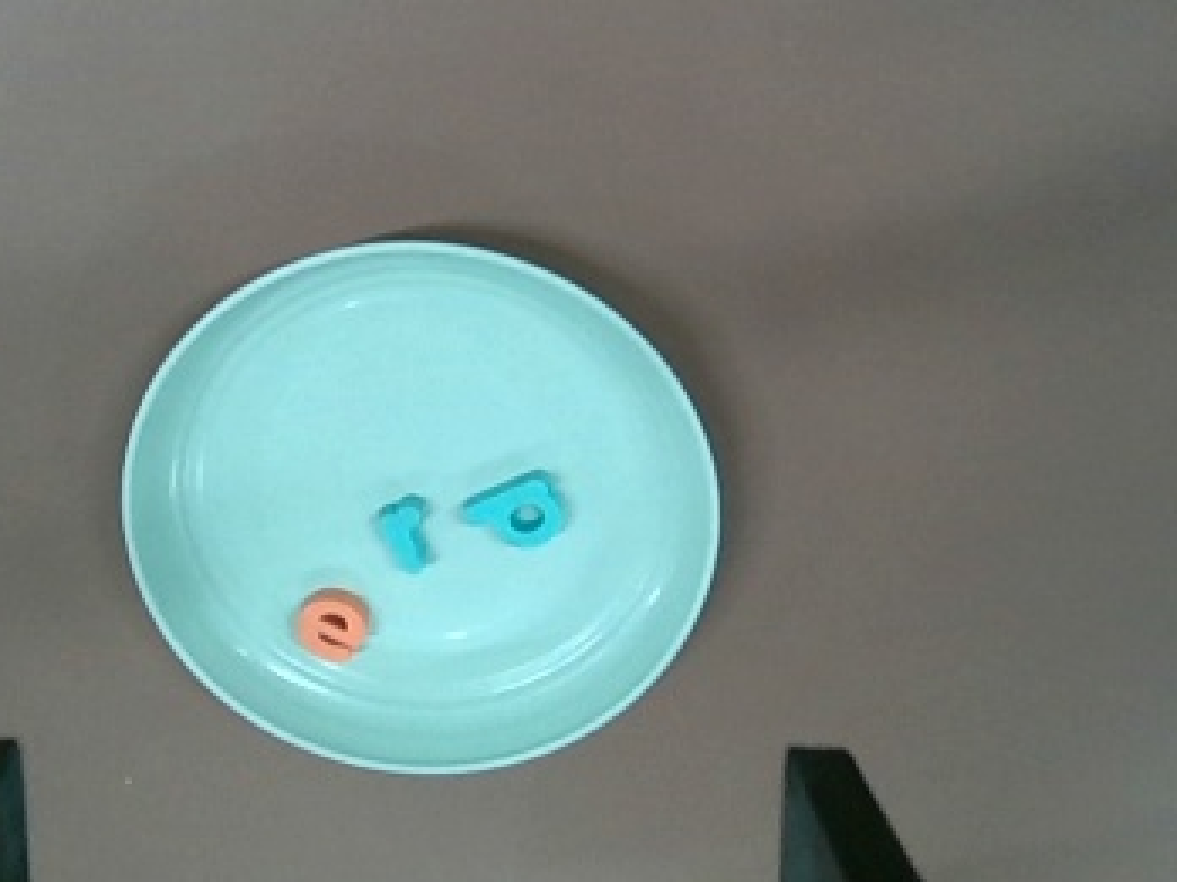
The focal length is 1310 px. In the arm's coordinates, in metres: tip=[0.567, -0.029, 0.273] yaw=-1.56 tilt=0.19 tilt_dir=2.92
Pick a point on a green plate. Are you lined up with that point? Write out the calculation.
Green plate: pixel (224, 468)
Where the gripper would land: (493, 252)
Error right in the image ≈ -0.094 m
Error up in the image ≈ -0.082 m
Image right, in the arm's axes = (cos(yaw), sin(yaw)) = (cos(-1.56), sin(-1.56)) = (0.011, -1.000)
Image up, in the arm's axes = (-sin(yaw), cos(yaw)) = (1.000, 0.011)
Move = error right × image right + error up × image up = -0.094 × (0.011, -1.000) + (-0.082) × (1.000, 0.011) = (-0.083, 0.093) m
New position = tip + move = (0.567, -0.029) + (-0.083, 0.093) = (0.484, 0.064) m
Distance to move = √((-0.083)² + 0.093²) = 0.125 m
Lined up (within 0.02 m)? 0.125 ≥ 0.02, so no
